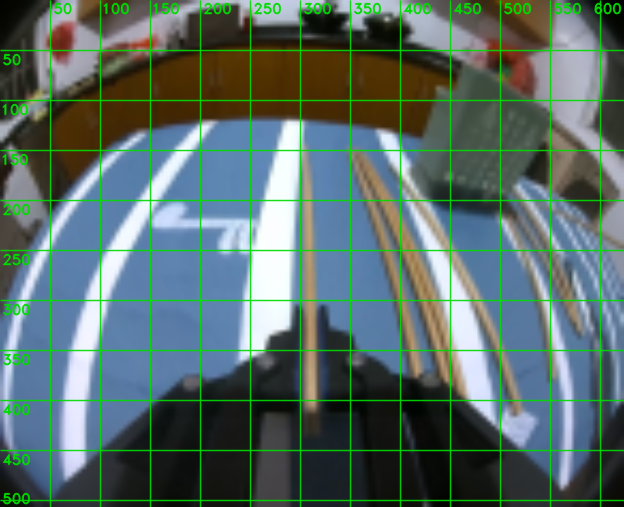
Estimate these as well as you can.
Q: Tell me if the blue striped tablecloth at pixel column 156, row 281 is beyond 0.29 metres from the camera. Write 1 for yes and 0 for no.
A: 0
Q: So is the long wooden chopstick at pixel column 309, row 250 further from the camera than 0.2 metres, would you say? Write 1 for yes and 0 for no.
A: 0
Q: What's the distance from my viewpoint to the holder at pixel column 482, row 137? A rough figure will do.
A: Depth: 0.15 metres.
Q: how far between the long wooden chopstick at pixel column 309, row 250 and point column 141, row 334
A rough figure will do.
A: Approximately 0.12 metres.
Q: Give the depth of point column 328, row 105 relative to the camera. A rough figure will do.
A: 1.14 metres from the camera.
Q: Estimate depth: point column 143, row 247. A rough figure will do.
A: Depth: 0.15 metres.
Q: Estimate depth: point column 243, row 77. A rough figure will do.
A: I'd say 0.98 metres.
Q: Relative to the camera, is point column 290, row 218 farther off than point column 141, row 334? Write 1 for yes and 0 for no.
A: 1
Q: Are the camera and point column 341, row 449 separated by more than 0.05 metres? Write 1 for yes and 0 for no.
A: 1
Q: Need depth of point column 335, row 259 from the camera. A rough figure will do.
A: 0.16 metres.
